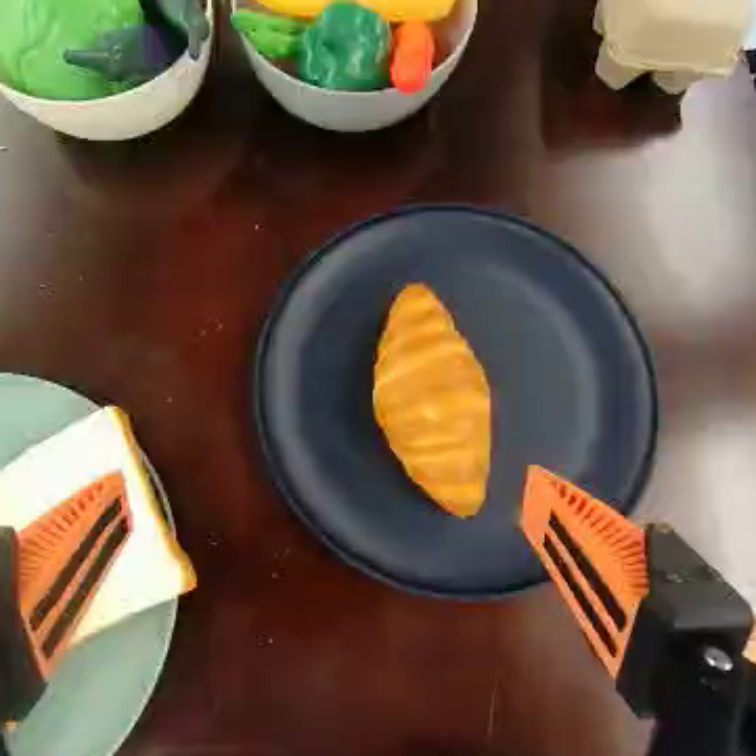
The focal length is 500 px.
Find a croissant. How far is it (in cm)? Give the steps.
Location: (428, 394)
Edge pixels: (431, 292), (431, 497)
Size in pixels = 497 - 292 = 205 px
Physical size ~ 12.6 cm
Depth = focal length * physical size / size in pixels = 500 * 12.6 / 205 = 30.7 cm
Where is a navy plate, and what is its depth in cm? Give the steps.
Location: (553, 338)
Edge pixels: (305, 519), (599, 274)
Size in pixels = sqrt((599 - 305)**2 + (519 - 274)**2) = 383 px
Physical size ~ 25.6 cm
Depth = focal length * physical size / size in pixels = 500 * 25.6 / 383 = 33.4 cm
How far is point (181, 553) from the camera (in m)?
0.28
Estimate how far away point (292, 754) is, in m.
0.28
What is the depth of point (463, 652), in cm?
29.4
